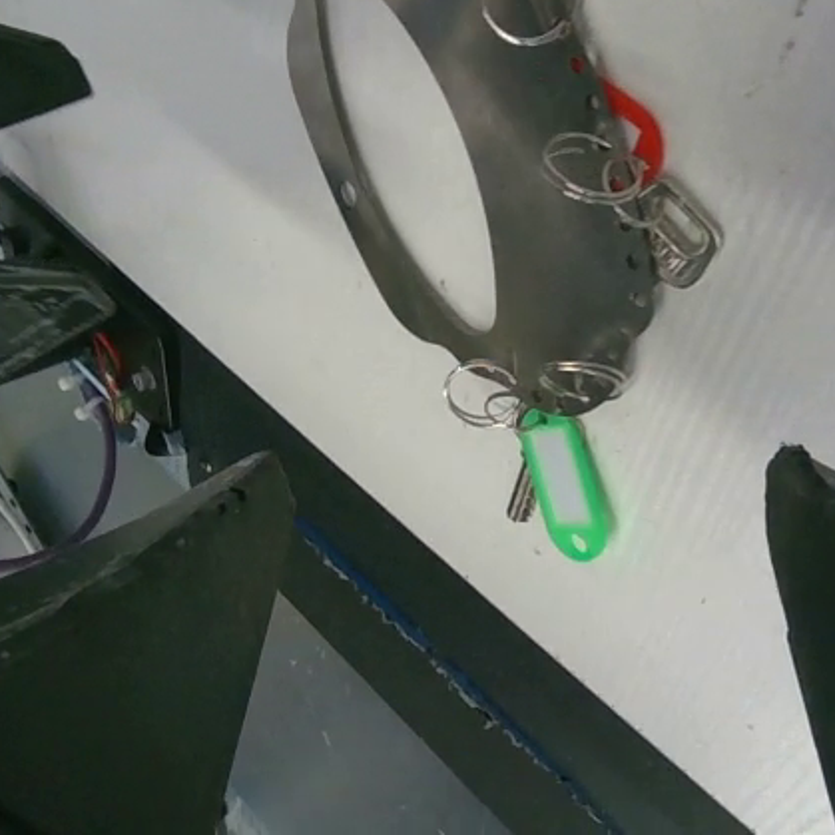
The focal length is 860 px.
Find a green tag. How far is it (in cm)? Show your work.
Pixel: (553, 437)
Edges: (546, 414), (589, 559)
Apparent size = √((589 - 546)² + (559 - 414)²) = 151 px
Actual size ≈ 4.6 cm
Distance = focal length · actual size / apparent size = 860 · 4.6 / 151 = 26.2 cm
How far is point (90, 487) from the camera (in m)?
0.632
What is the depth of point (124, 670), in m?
0.088
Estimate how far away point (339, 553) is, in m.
0.395
